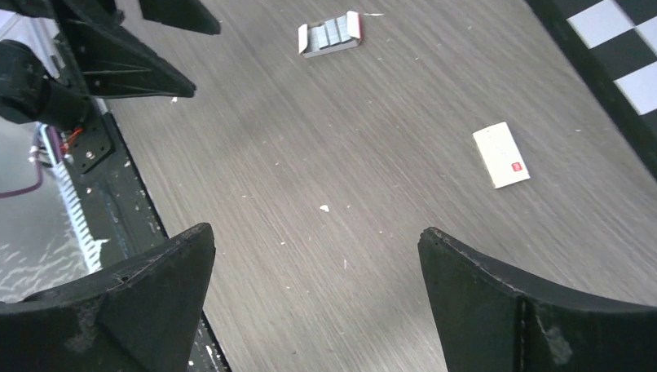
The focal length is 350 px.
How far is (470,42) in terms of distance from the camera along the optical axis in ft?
1.263

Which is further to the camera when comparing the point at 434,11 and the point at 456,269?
the point at 434,11

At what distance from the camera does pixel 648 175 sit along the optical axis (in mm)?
312

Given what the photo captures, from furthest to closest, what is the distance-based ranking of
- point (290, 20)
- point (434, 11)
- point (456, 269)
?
point (290, 20) → point (434, 11) → point (456, 269)

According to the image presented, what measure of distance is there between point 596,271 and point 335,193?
0.252 metres

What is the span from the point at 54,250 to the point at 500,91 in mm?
623

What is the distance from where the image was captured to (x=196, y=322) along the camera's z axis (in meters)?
0.129

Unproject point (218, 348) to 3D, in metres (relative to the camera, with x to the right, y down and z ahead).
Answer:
(-0.127, 0.187, 0.399)

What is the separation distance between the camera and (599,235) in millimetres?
313

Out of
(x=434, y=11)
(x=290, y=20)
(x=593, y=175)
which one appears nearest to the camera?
(x=593, y=175)

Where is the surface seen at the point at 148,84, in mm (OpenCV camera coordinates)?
(-146, -82, 284)

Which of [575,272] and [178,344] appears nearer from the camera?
[178,344]

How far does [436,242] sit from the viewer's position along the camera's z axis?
0.423 feet

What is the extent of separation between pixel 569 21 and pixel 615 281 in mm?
234

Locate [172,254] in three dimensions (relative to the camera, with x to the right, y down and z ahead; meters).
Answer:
(-0.049, 0.021, 0.108)

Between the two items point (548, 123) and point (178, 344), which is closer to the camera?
point (178, 344)

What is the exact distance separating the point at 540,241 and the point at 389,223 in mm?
140

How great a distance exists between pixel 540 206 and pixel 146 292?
13.58 inches

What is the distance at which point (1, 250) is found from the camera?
535 millimetres

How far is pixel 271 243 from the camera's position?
0.406 metres

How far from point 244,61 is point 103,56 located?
227 mm

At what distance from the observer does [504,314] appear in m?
0.082

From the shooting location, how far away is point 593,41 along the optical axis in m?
0.313
